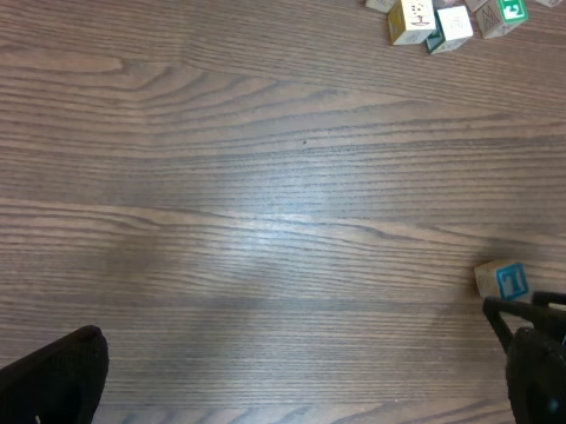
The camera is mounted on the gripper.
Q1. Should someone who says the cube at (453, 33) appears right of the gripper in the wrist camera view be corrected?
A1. No.

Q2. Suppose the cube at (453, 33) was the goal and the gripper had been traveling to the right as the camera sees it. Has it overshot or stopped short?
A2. Stopped short.

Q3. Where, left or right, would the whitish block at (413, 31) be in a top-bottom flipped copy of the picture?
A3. Right.

